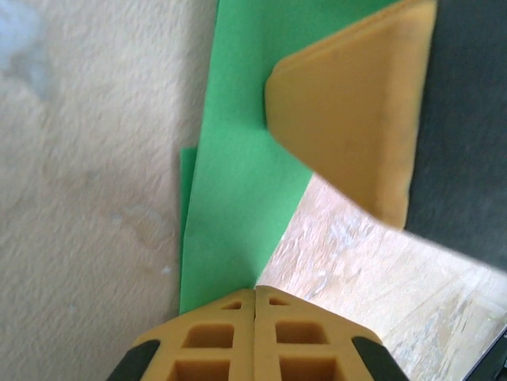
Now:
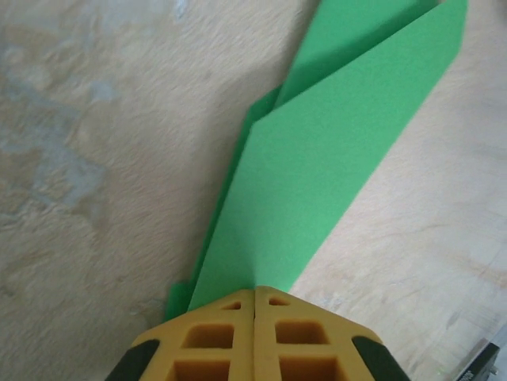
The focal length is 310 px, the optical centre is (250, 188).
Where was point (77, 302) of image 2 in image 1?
[39, 203]
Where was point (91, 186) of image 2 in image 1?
[23, 37]
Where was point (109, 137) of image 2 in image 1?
out of view
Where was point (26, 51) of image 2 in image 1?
out of view
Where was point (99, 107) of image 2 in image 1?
out of view
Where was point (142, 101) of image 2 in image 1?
out of view
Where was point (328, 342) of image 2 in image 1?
on the gripper
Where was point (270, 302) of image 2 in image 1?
on the gripper
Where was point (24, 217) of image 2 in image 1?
out of view
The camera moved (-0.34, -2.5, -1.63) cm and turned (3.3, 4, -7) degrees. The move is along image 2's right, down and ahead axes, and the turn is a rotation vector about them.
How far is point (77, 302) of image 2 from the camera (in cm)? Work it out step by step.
Match in image 1: (39, 203)
Lens distortion: small
Corrected for the turn = (39, 203) rotated by (-3.3, -4, 7) degrees = (4, 194)
Disparity in y = 194 - 302 = -108 px
Pixels from centre = 194 - 188 = 6 px
Depth = (focal length · move down - pixels from centre · move ahead) / disparity = (310 · (-2.5) - 6 · (-1.63)) / (-108) = (-775 - (-9.78)) / (-108) = -765.22 / (-108) = 7.1 cm
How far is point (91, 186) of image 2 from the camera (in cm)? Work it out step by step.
Match in image 1: (23, 37)
Lens distortion: small
Corrected for the turn = (23, 37) rotated by (-3.3, -4, 7) degrees = (15, 23)
Disparity in y = 23 - 186 = -163 px
Pixels from centre = 23 - 188 = -165 px
Depth = (focal length · move down - pixels from centre · move ahead) / disparity = (310 · (-2.5) - (-165) · (-1.63)) / (-163) = (-775 - 268.95) / (-163) = -1043.95 / (-163) = 6.4 cm
